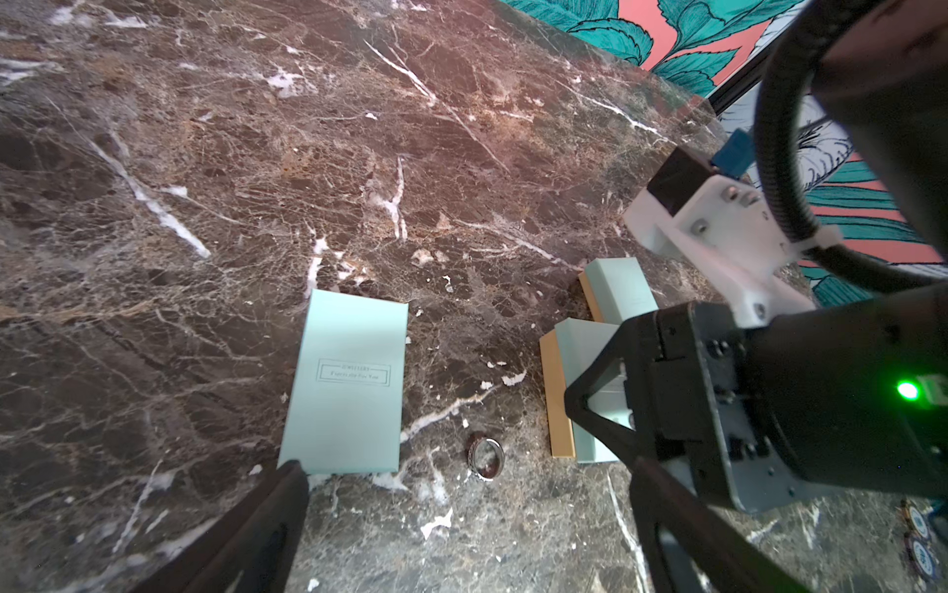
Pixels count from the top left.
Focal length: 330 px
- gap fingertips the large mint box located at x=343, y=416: 8.2 cm
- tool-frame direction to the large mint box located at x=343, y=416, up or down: down
